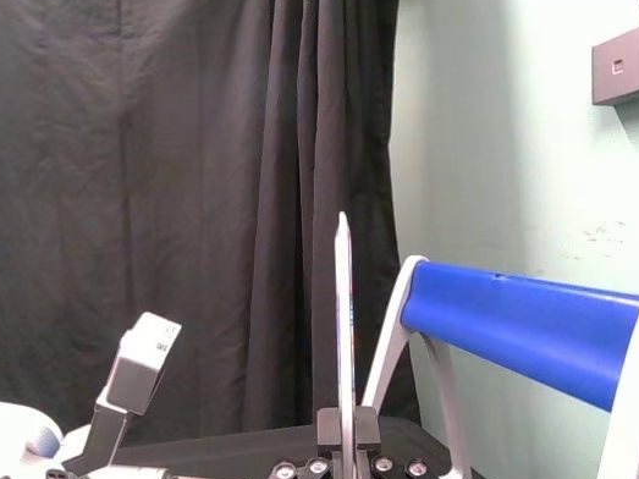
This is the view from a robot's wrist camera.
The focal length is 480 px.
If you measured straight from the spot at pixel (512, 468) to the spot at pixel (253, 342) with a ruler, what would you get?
582 millimeters.

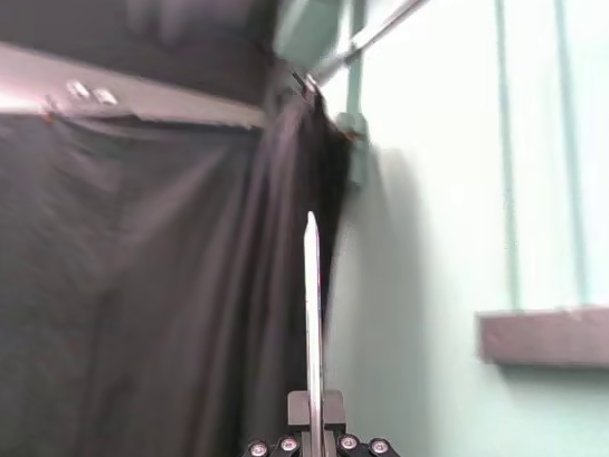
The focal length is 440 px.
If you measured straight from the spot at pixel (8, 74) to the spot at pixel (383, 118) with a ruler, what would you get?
2376 millimeters.

